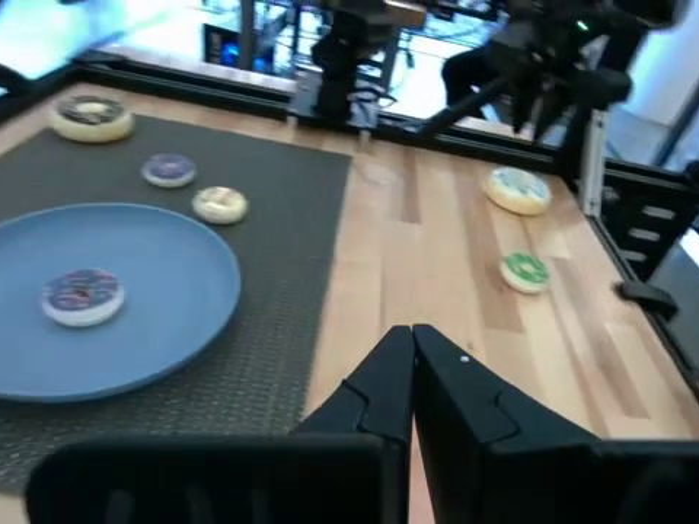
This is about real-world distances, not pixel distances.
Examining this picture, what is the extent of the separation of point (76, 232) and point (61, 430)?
18.3 centimetres

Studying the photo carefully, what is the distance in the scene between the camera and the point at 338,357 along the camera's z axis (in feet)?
1.25

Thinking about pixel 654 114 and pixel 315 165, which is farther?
pixel 654 114

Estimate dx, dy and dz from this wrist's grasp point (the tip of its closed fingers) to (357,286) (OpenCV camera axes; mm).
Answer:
(-7, 3, 348)

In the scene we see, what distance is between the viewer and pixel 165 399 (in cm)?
32.3

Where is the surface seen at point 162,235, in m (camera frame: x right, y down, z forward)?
(-0.166, -0.024, 0.427)

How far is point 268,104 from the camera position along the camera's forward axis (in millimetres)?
765

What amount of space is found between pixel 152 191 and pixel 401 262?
0.928ft

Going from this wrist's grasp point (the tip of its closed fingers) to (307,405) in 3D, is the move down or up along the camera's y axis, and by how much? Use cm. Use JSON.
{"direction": "down", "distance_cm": 8.3}

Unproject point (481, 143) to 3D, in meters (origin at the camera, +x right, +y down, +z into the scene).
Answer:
(0.226, -0.203, 0.798)

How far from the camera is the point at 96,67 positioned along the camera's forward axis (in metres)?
0.75

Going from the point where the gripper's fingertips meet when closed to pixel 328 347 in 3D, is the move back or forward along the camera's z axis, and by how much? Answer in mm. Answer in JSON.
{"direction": "forward", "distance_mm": 280}

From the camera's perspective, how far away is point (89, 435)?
11.52 inches

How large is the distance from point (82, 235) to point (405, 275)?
296 mm

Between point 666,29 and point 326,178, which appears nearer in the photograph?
point 666,29

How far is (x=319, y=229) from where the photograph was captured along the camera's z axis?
0.53m

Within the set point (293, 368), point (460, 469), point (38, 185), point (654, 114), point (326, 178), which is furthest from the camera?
point (654, 114)

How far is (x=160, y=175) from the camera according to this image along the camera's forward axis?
53.4cm

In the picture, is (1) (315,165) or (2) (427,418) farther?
(1) (315,165)

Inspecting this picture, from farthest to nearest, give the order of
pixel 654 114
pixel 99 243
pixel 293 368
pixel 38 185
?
1. pixel 654 114
2. pixel 38 185
3. pixel 99 243
4. pixel 293 368

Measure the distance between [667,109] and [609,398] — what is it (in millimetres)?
4587

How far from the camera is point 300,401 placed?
34.2 centimetres

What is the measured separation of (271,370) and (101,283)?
0.15m

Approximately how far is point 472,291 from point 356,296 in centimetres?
12.6

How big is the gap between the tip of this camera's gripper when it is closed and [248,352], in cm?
28.2

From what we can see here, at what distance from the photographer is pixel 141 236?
426 mm

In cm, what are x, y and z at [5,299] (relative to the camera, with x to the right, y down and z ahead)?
(-25.4, 2.7, 35.8)
